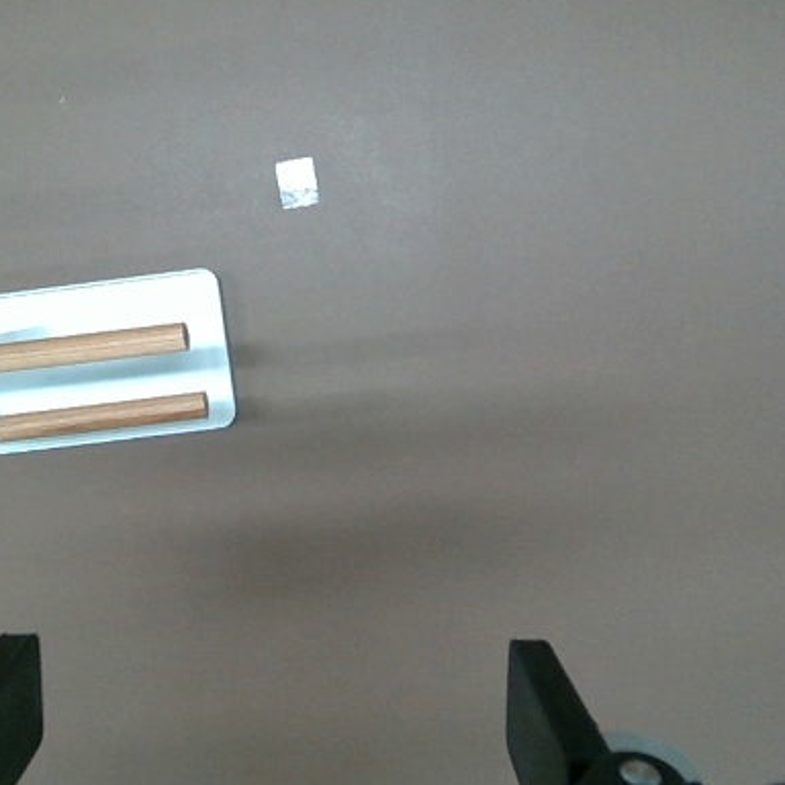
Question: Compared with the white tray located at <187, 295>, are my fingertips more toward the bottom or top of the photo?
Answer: Bottom

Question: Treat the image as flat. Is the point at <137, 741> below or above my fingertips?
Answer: Below

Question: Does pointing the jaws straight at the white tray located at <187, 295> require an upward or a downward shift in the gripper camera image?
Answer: Up

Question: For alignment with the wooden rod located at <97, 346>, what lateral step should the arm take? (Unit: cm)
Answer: Left: 10.6 centimeters

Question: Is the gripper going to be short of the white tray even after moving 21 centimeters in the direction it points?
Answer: Yes

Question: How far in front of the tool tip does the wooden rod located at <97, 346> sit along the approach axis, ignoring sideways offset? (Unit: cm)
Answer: 23.9 centimeters

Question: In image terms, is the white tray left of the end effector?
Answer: Yes

